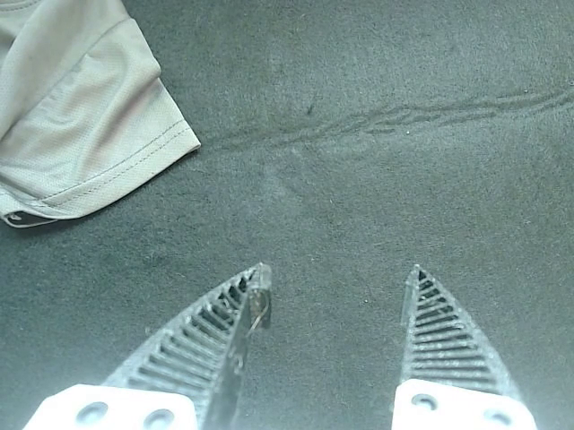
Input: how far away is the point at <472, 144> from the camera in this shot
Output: Looks like 0.270 m.
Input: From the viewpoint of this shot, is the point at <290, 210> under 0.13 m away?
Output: No.
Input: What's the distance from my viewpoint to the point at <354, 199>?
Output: Depth: 0.251 m.
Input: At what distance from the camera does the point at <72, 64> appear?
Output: It's roughly 0.231 m from the lens.
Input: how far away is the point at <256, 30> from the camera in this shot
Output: Close to 0.264 m.
